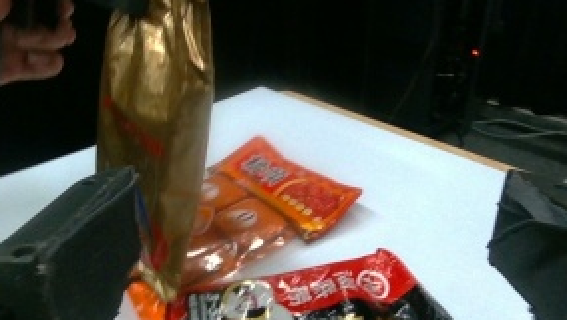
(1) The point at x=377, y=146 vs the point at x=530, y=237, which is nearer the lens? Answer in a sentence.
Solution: The closer one is the point at x=530, y=237.
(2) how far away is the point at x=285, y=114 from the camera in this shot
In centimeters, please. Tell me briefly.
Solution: 70.0 centimeters.
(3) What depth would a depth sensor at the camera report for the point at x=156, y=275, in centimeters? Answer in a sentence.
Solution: It's about 27.9 centimeters away.
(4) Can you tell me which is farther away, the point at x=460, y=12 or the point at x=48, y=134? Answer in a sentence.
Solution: I'd go with the point at x=460, y=12.
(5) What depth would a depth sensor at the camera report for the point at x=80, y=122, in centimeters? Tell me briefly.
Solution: About 129.2 centimeters.
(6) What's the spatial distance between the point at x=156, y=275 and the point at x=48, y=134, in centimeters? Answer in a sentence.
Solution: They're about 115.2 centimeters apart.
